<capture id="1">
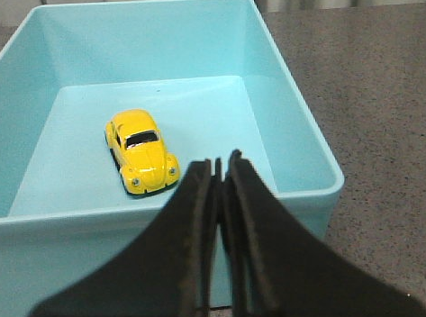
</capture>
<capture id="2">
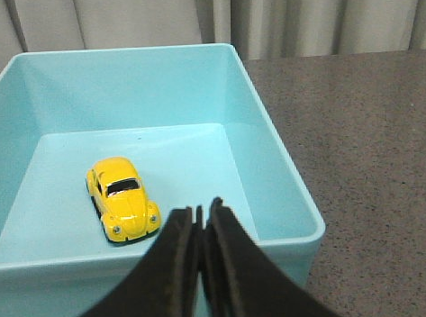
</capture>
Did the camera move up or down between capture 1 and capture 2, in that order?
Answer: Up
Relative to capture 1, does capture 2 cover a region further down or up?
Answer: Up
